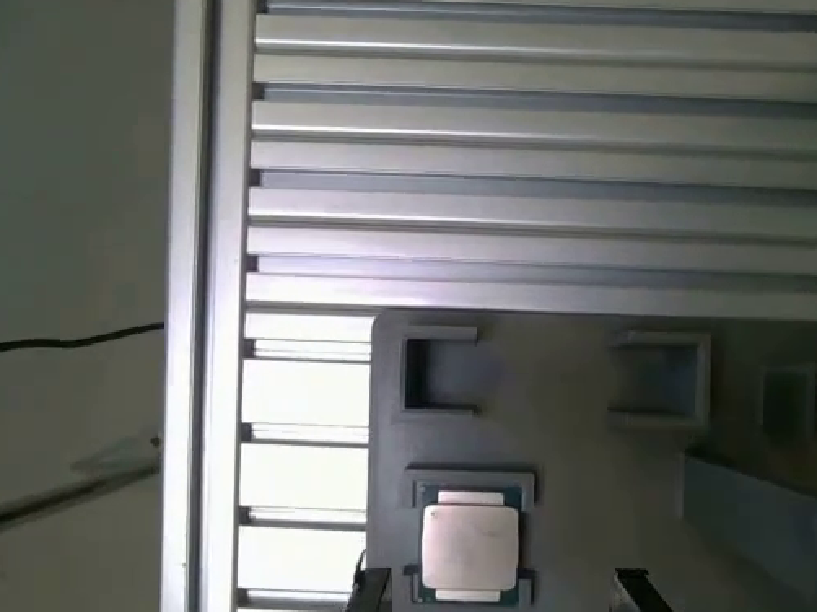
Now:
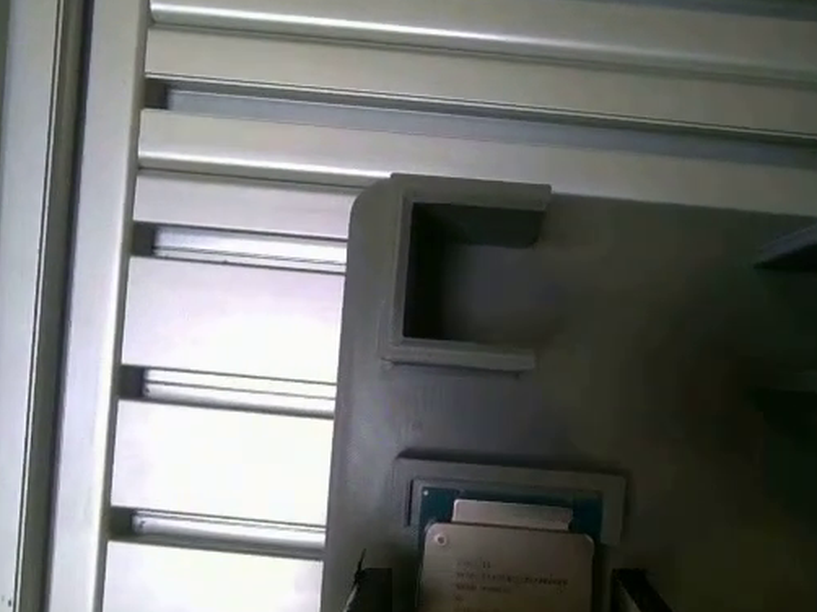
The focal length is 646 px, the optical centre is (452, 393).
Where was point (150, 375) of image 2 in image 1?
[258, 427]
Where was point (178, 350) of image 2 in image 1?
[273, 411]
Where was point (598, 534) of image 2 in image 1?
[520, 506]
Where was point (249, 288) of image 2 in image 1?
[314, 374]
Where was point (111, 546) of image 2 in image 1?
[241, 529]
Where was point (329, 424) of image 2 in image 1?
[366, 451]
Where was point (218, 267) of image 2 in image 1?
[295, 363]
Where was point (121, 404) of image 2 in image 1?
[242, 446]
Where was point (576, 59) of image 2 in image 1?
[499, 228]
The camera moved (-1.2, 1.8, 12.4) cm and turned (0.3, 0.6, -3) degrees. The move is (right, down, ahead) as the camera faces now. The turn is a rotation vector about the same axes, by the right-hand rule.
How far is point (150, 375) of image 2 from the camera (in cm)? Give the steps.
In image 1: (258, 427)
Lens distortion: small
With the camera's turn undone = (258, 427) rotated by (-0.3, -0.6, 3) degrees = (249, 420)
Shift in x = 249 - 150 = 99 px
Pixels from centre = 249 - 452 = -203 px
Depth = (focal length * move right - pixels from centre * move ahead) / shift = (646 * (-1.2) - (-203) * 12.4) / 99 = (-775.2 - (-2517.2)) / 99 = 1742 / 99 = 17.6 cm
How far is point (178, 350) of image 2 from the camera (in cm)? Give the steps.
In image 1: (273, 411)
Lens distortion: small
With the camera's turn undone = (273, 411) rotated by (-0.3, -0.6, 3) degrees = (265, 405)
Shift in x = 265 - 178 = 87 px
Pixels from centre = 265 - 452 = -187 px
Depth = (focal length * move right - pixels from centre * move ahead) / shift = (646 * (-1.2) - (-187) * 12.4) / 87 = (-775.2 - (-2318.8)) / 87 = 1543.6 / 87 = 17.7 cm
